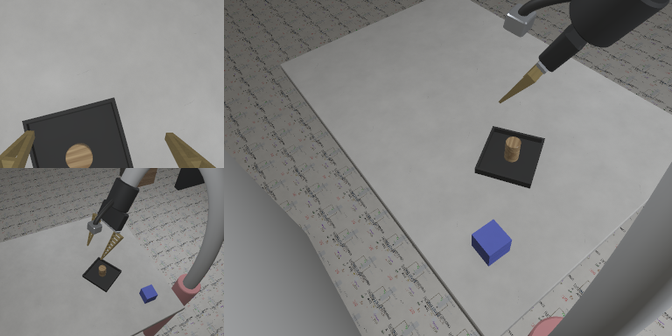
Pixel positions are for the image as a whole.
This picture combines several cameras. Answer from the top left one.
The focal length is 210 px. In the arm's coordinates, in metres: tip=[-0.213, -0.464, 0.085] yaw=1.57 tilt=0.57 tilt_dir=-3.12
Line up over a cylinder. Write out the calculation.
Cylinder: pixel (79, 157)
Going straight down, the gripper lands at: (93, 136)
Gap right in the picture ≈ -0.016 m
Gap up in the picture ≈ -0.023 m
Picture right, in the arm's axes = (cos(yaw), sin(yaw)) = (cos(1.57), sin(1.57)) = (0.001, 1.000)
Picture up, in the arm's axes = (-sin(yaw), cos(yaw)) = (-1.000, 0.001)
Move = gap right × picture right + gap up × picture up = -0.016 × (0.001, 1.000) + (-0.023) × (-1.000, 0.001) = (0.023, -0.016) m
Goal = tip + move = (-0.213, -0.464) + (0.023, -0.016) = (-0.190, -0.480) m
Distance to move = √(0.023² + (-0.016)²) = 0.028 m
Lined up before the move (within 0.02 m)? 0.028 ≥ 0.02, so no
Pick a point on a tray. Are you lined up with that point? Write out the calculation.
Tray: pixel (88, 130)
Going straight down, the gripper lands at: (93, 136)
Gap right in the picture ≈ -0.007 m
Gap up in the picture ≈ 0.006 m
Picture right, in the arm's axes = (cos(yaw), sin(yaw)) = (cos(1.57), sin(1.57)) = (0.001, 1.000)
Picture up, in the arm's axes = (-sin(yaw), cos(yaw)) = (-1.000, 0.001)
Move = gap right × picture right + gap up × picture up = -0.007 × (0.001, 1.000) + 0.006 × (-1.000, 0.001) = (-0.006, -0.007) m
Goal = tip + move = (-0.213, -0.464) + (-0.006, -0.007) = (-0.219, -0.471) m
Distance to move = √((-0.006)² + (-0.007)²) = 0.009 m
Lined up (within 0.02 m)? 0.009 < 0.02, so yes
